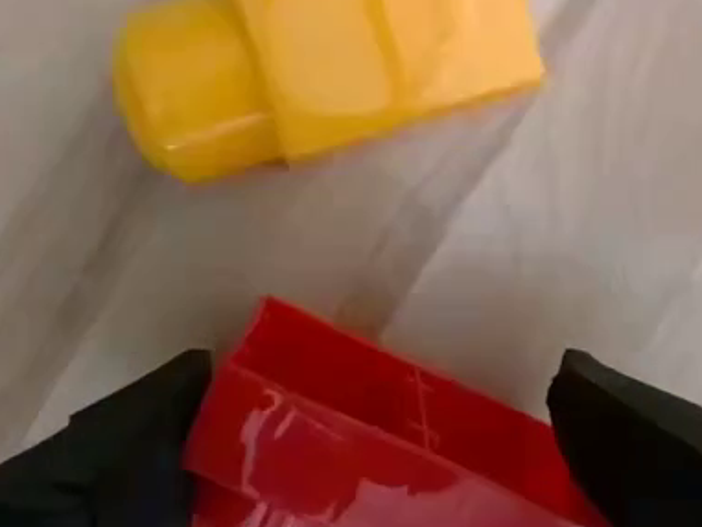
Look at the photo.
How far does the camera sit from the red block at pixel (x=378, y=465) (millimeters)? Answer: 80 mm.
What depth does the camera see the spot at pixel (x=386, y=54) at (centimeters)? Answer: 7.8 cm.
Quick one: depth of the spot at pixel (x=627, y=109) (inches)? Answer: 4.4 in.
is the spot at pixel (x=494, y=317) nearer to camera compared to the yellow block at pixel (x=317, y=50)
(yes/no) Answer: No.
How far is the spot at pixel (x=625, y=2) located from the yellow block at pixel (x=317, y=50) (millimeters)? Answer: 64 mm.
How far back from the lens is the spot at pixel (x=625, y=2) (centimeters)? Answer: 10.8 cm.
